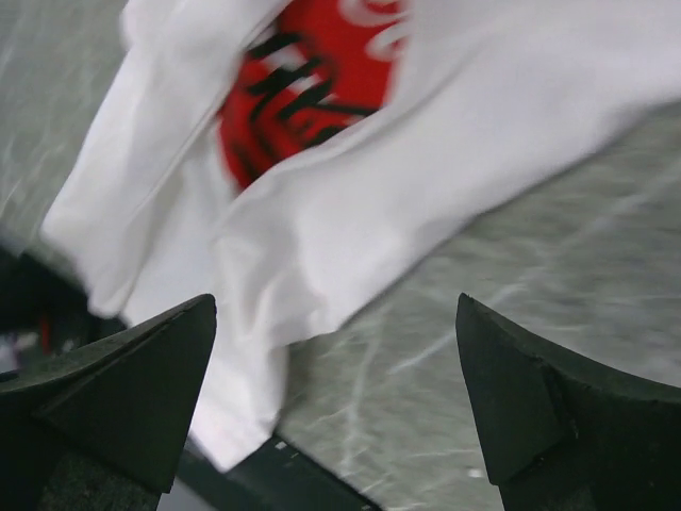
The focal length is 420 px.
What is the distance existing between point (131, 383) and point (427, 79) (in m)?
0.188

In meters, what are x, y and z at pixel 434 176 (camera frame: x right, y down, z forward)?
(0.047, -0.042, 0.228)

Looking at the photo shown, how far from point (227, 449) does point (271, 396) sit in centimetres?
8.4

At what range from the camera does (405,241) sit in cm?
24.7

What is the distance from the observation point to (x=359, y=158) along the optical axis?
233 millimetres

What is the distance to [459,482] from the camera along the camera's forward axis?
271 millimetres

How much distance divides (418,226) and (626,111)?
11.2 cm

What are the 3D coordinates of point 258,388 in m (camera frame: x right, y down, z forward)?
(-0.070, 0.103, 0.320)

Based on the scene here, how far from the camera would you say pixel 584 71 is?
19.0 cm

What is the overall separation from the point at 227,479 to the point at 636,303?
1.127 ft

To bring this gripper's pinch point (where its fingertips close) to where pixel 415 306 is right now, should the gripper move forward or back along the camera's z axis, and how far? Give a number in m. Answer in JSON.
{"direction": "forward", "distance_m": 0.106}

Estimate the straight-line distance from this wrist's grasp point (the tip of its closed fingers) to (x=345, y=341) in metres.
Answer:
0.140

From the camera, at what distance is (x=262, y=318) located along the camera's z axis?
30.8 cm

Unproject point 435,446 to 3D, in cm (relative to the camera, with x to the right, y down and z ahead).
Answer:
(5.7, 12.6, 27.3)

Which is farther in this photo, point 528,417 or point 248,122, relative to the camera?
point 248,122

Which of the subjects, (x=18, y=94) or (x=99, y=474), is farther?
(x=18, y=94)

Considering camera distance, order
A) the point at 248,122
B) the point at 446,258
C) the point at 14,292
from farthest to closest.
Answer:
the point at 14,292 → the point at 248,122 → the point at 446,258

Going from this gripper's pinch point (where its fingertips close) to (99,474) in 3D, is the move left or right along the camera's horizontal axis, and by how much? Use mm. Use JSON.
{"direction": "left", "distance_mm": 44}

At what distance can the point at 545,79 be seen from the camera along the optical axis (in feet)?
0.646

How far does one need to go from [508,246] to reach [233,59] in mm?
203

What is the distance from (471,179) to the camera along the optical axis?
22.2 cm

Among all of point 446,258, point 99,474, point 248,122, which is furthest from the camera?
point 248,122

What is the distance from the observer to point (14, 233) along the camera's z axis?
0.424 metres

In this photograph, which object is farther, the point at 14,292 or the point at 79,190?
the point at 14,292

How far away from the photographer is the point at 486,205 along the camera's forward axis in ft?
0.735

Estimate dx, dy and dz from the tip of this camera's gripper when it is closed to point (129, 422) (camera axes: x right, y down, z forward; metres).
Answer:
(-0.043, 0.019, -0.057)

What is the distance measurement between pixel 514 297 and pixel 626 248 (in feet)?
0.191
